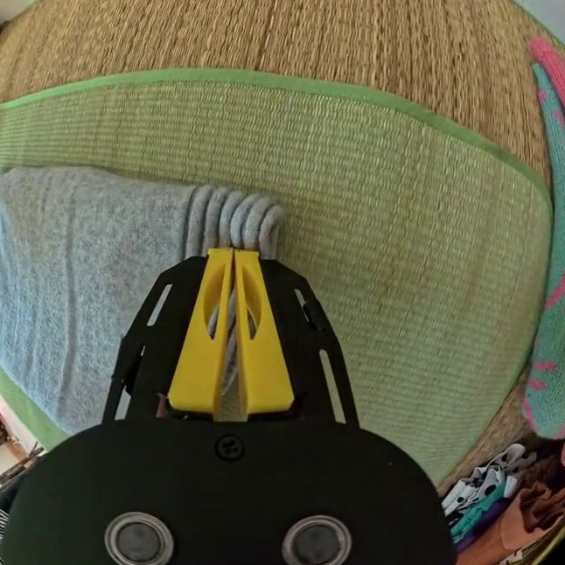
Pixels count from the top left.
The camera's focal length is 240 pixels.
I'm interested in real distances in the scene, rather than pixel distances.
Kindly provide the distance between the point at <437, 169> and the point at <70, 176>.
~31.0 centimeters
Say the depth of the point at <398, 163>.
~15.1 centimeters
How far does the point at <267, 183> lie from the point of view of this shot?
~16.4 centimeters
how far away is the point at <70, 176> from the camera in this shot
~15.3 centimeters
